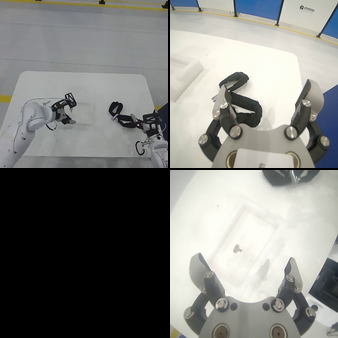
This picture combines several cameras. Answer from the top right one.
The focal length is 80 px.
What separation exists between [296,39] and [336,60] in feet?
3.656

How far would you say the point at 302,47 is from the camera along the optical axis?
173.4 centimetres

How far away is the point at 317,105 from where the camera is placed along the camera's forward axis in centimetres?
7.9

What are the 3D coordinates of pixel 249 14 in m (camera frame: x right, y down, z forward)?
(-0.153, -2.366, 2.398)

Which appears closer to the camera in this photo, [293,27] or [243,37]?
[243,37]

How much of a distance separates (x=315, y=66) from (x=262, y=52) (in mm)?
1522

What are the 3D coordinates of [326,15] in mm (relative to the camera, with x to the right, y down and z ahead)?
(2100, -1986, 1722)

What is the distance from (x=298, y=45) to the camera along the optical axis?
1.773 meters

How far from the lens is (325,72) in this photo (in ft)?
4.264

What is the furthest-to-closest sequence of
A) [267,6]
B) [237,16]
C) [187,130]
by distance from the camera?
[237,16] > [267,6] > [187,130]

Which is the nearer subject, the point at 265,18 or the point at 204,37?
the point at 204,37

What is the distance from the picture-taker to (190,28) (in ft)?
6.292

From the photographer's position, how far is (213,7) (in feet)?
8.219

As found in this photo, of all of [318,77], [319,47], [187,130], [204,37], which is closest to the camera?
[187,130]

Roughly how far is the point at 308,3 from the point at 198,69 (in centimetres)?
311.9

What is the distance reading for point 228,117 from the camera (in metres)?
0.077

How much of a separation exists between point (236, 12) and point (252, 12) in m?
0.606

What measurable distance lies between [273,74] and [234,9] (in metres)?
3.331

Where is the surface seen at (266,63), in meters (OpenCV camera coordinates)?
(0.065, -0.108, 0.380)

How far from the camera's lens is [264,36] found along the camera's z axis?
6.274 feet

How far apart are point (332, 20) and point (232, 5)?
125.35 inches

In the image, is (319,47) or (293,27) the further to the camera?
(293,27)

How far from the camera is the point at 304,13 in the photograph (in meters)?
1.899
